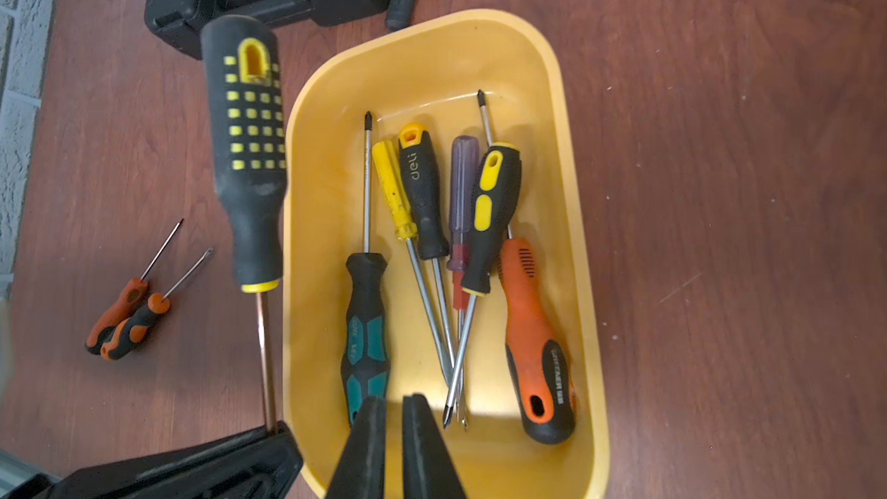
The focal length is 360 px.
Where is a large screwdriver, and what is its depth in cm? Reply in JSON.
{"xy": [536, 357], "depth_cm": 18.7}
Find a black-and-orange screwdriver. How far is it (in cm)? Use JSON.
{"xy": [133, 293], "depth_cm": 36.4}
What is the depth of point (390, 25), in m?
0.286
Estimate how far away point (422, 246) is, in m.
0.235
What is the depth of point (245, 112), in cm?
11.9
